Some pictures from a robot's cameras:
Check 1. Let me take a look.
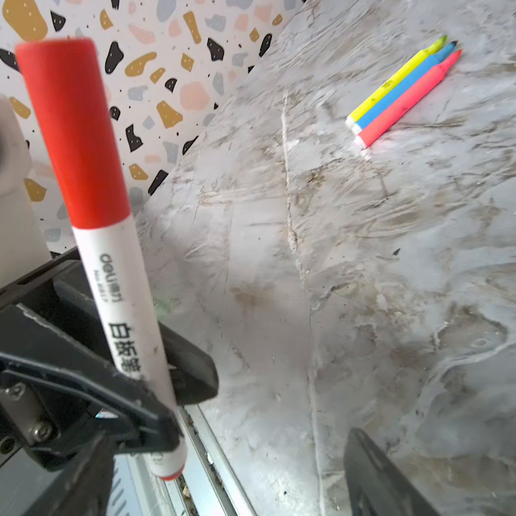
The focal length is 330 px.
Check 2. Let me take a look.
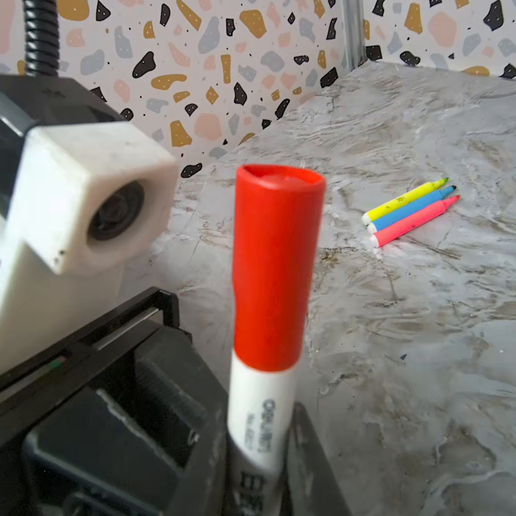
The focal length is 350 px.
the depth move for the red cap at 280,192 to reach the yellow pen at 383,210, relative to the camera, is farther
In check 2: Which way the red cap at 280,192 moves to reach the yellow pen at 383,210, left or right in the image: right.
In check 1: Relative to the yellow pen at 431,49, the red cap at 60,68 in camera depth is closer.
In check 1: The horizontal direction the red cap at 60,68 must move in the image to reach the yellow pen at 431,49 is right.
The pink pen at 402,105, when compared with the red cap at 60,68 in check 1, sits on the right.
